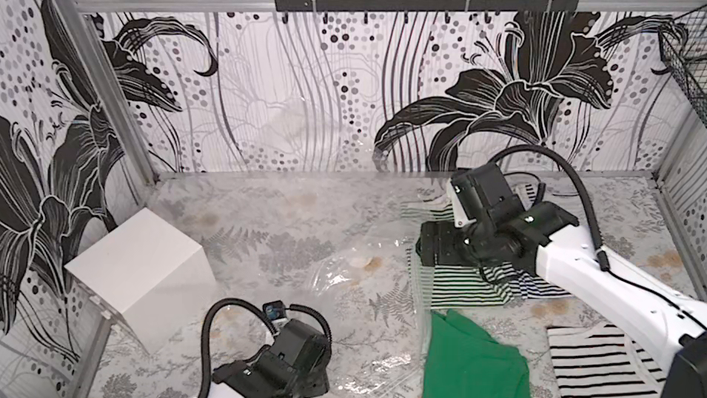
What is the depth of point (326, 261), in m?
0.976
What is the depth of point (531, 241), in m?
0.603
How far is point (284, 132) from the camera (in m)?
1.185
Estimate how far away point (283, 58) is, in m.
1.049
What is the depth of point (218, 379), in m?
0.603
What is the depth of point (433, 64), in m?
1.068
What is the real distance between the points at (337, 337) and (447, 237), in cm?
32.2
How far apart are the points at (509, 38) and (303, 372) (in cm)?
72.3
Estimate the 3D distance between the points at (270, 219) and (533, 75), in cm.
61.8
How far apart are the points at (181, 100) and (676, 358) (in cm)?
99.9
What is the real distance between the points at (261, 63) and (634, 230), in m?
0.836
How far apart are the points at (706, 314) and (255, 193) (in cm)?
92.4
